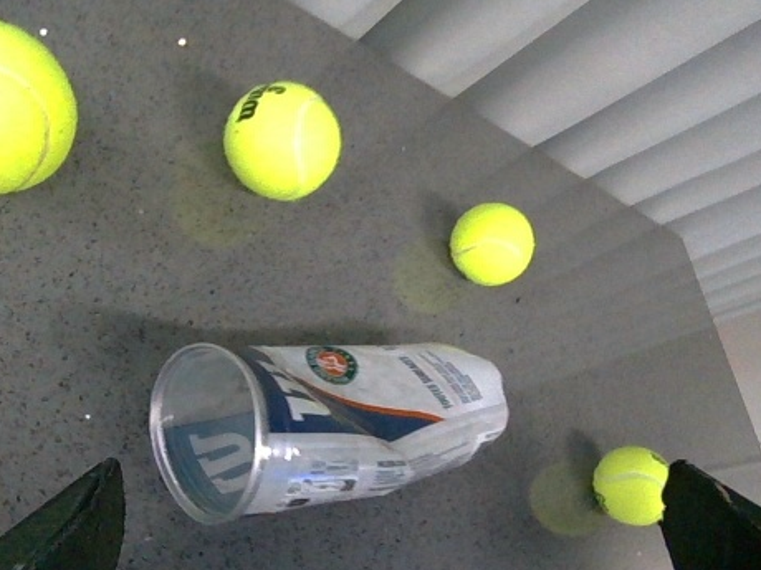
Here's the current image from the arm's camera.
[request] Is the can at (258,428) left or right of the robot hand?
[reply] left
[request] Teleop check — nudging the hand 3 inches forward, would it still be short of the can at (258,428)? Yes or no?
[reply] yes
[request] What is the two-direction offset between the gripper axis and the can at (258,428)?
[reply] left by 1.4 inches; down by 3.4 inches
